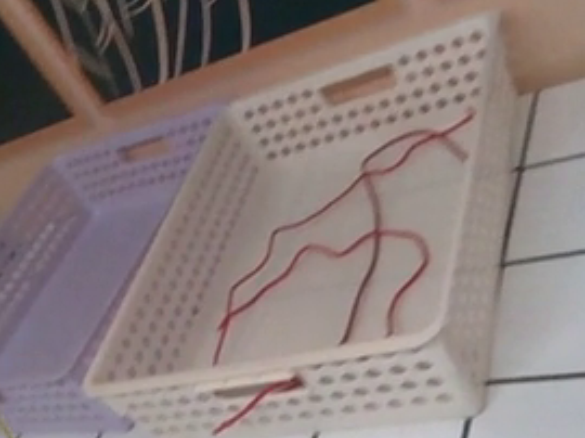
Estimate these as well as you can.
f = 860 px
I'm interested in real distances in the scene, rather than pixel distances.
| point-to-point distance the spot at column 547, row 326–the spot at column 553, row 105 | 23.3 cm |
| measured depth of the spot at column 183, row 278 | 66.7 cm |
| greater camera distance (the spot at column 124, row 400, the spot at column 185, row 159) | The spot at column 185, row 159 |
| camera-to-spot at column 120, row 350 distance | 58.6 cm |
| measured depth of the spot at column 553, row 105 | 68.6 cm |
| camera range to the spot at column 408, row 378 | 46.9 cm |
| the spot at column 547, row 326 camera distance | 51.4 cm |
